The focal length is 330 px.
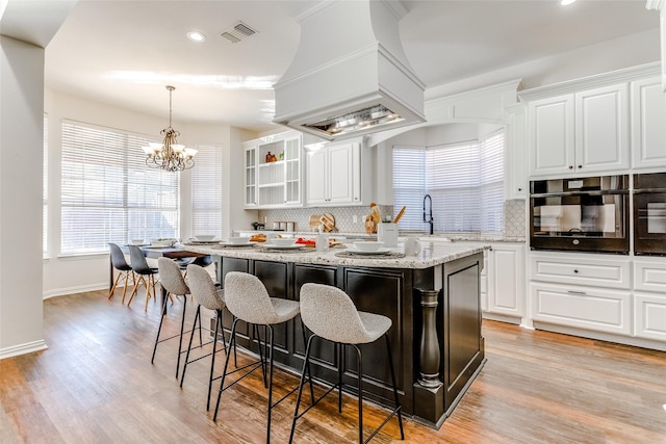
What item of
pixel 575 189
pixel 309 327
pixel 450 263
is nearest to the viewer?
pixel 309 327

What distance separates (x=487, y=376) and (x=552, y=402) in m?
0.43

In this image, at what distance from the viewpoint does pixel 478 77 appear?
415 centimetres

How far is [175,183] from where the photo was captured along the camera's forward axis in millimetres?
6336

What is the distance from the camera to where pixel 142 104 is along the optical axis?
5320mm

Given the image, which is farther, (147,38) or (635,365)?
(147,38)

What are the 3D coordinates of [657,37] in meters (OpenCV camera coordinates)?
(3.19, -1.81, 3.25)

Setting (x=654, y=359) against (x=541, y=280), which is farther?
(x=541, y=280)

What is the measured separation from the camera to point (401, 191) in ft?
17.5

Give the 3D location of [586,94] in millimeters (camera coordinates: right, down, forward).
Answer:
(2452, -1238, 3199)

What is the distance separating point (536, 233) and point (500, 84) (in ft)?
5.87

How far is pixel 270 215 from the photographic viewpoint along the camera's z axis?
6926mm

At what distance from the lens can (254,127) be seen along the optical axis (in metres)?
6.66

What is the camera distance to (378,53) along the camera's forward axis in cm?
230

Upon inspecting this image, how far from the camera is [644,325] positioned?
2.95 m

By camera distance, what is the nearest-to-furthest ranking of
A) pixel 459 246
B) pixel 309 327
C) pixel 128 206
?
pixel 309 327, pixel 459 246, pixel 128 206

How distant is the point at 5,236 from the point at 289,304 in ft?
8.81

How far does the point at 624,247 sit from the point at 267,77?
430cm

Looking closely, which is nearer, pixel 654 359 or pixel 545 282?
pixel 654 359

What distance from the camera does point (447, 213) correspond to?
5.21m

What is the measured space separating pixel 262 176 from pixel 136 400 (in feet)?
16.1

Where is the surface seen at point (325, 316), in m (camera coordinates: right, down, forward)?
(-0.04, 0.46, 1.62)

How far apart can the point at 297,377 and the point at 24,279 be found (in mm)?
2635
